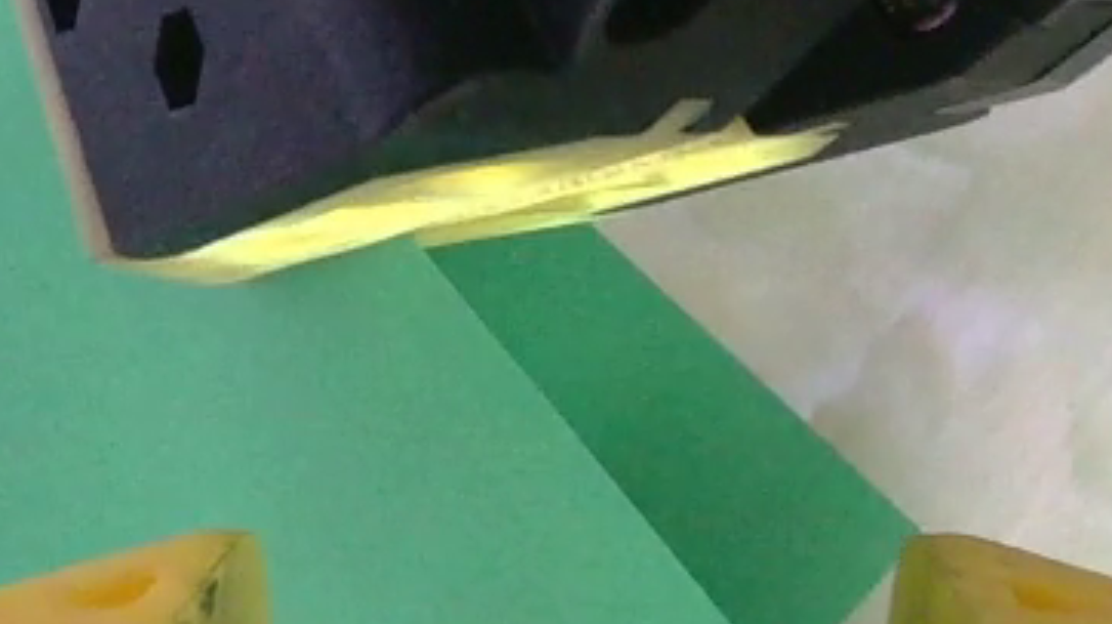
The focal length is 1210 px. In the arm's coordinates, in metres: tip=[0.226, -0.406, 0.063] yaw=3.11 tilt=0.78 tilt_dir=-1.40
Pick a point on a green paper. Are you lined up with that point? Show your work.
Green paper: at (784, 533)
Where the gripper would land, going straight down: (656, 499)
Offset right in the picture ≈ 0.014 m
Offset up in the picture ≈ -0.004 m
Picture right, in the arm's axes = (cos(yaw), sin(yaw)) = (cos(3.11), sin(3.11)) = (-1.000, 0.032)
Picture up, in the arm's axes = (-sin(yaw), cos(yaw)) = (-0.032, -1.000)
Move = offset right × picture right + offset up × picture up = 0.014 × (-1.000, 0.032) + (-0.004) × (-0.032, -1.000) = (-0.014, 0.004) m
New position = tip + move = (0.226, -0.406) + (-0.014, 0.004) = (0.212, -0.402) m
Length of the move = √((-0.014)² + 0.004²) = 0.015 m
Lined up (within 0.02 m)? 0.015 < 0.02, so yes
